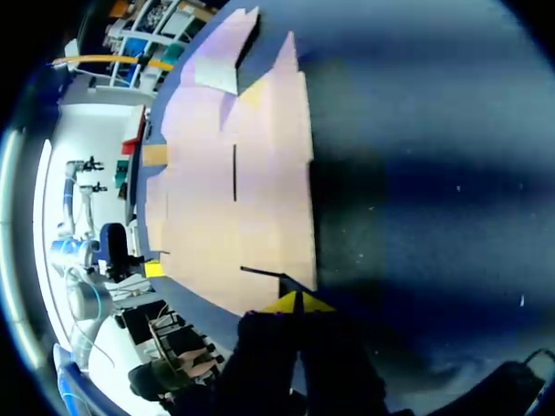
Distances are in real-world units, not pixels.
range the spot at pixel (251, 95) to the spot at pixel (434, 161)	13.1 cm
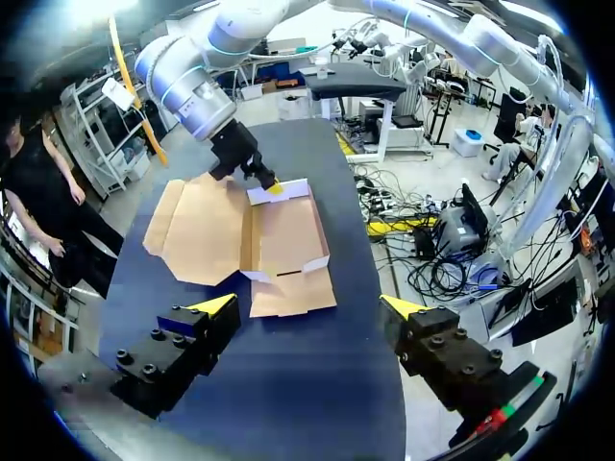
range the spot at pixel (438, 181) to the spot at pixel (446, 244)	91.5 cm
